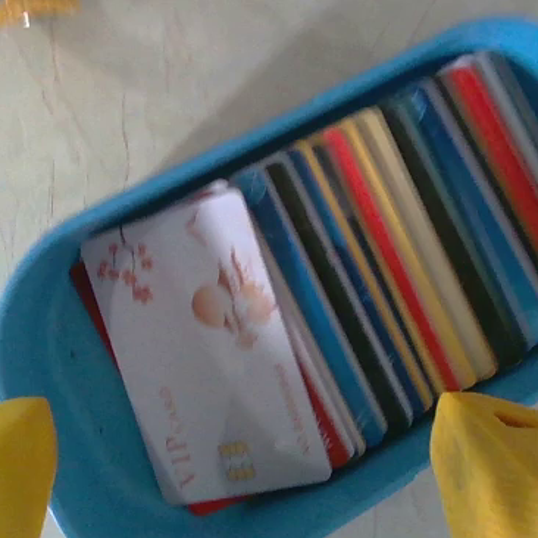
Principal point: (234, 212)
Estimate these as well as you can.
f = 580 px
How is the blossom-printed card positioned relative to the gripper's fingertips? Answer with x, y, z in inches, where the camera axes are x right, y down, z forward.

[-0.7, -0.6, 3.0]

